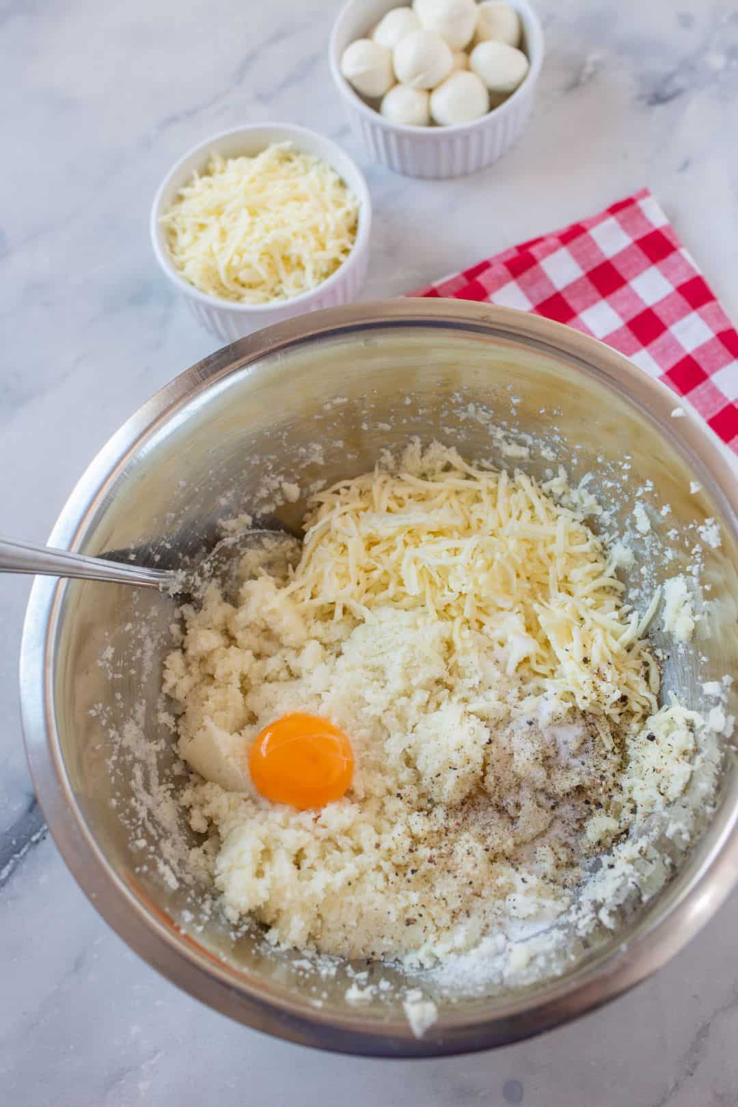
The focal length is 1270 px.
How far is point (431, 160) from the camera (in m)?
0.551
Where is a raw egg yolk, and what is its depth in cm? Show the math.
Location: (301, 762)
Edge pixels: (249, 758), (353, 764)
Span in pixels = √((353 - 249)² + (764 - 758)²) = 104 px
Real span ≈ 3.7 cm
Distance from the camera = focal length × real span / span in pixels = 1270 × 3.7 / 104 = 45.2 cm
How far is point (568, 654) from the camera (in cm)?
46.0
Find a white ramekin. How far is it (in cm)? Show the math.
Location: (283, 309)
Edge pixels: (246, 333), (283, 123)
Span in pixels = √((283 - 246)² + (333 - 123)²) = 213 px
Real span ≈ 8.9 cm
Distance from the camera = focal length × real span / span in pixels = 1270 × 8.9 / 213 = 53.1 cm
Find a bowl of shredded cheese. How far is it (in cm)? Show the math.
Location: (261, 227)
Edge pixels: (157, 260), (367, 194)
Span in pixels = √((367 - 157)² + (260 - 194)²) = 220 px
Real span ≈ 9.0 cm
Distance from the camera = focal length × real span / span in pixels = 1270 × 9.0 / 220 = 52.0 cm
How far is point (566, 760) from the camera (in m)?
0.457
